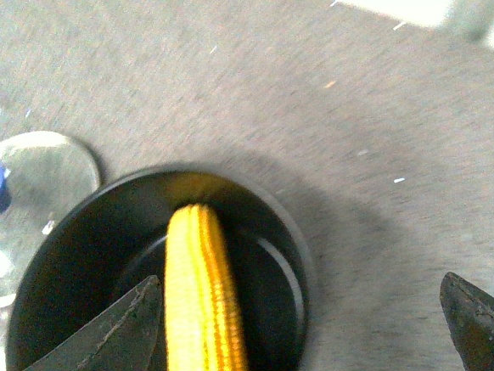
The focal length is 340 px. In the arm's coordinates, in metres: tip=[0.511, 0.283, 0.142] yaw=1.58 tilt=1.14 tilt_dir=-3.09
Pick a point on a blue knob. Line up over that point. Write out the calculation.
Blue knob: at (4, 194)
Where the gripper would land: (301, 346)
Error right in the picture ≈ -0.244 m
Error up in the picture ≈ 0.130 m
Picture right, in the arm's axes = (cos(yaw), sin(yaw)) = (cos(1.58), sin(1.58)) = (-0.009, 1.000)
Picture up, in the arm's axes = (-sin(yaw), cos(yaw)) = (-1.000, -0.009)
Move = error right × picture right + error up × picture up = -0.244 × (-0.009, 1.000) + 0.130 × (-1.000, -0.009) = (-0.128, -0.245) m
Goal = tip + move = (0.511, 0.283) + (-0.128, -0.245) = (0.383, 0.038) m
Distance to move = √((-0.128)² + (-0.245)²) = 0.276 m
Lined up to begin with (within 0.02 m)? 0.276 ≥ 0.02, so no
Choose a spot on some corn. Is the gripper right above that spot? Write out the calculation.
Corn: at (208, 368)
Where the gripper would land: (301, 346)
Error right in the picture ≈ -0.054 m
Error up in the picture ≈ -0.005 m
Picture right, in the arm's axes = (cos(yaw), sin(yaw)) = (cos(1.58), sin(1.58)) = (-0.009, 1.000)
Picture up, in the arm's axes = (-sin(yaw), cos(yaw)) = (-1.000, -0.009)
Move = error right × picture right + error up × picture up = -0.054 × (-0.009, 1.000) + (-0.005) × (-1.000, -0.009) = (0.005, -0.054) m
Goal = tip + move = (0.511, 0.283) + (0.005, -0.054) = (0.516, 0.229) m
Distance to move = √(0.005² + (-0.054)²) = 0.054 m
Lined up (within 0.02 m)? 0.054 ≥ 0.02, so no
